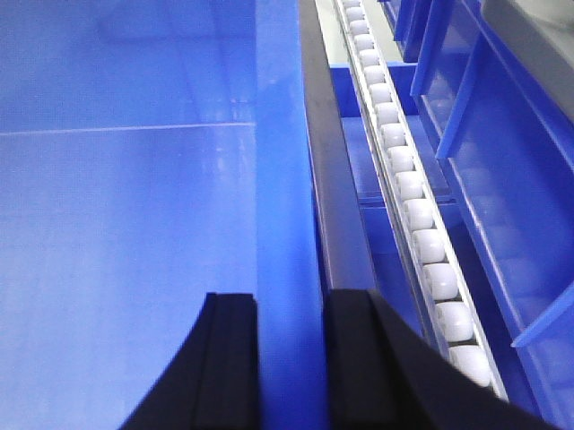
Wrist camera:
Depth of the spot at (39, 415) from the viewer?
9.5 inches
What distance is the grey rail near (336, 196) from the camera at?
13.1 inches
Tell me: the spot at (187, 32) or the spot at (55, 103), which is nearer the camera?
The spot at (187, 32)
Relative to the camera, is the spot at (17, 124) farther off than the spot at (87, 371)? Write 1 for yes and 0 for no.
1
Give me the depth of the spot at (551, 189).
10.9 inches
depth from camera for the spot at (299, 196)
5.8 inches
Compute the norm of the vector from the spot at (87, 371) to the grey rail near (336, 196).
7.8 inches
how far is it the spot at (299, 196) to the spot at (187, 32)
6.1 inches
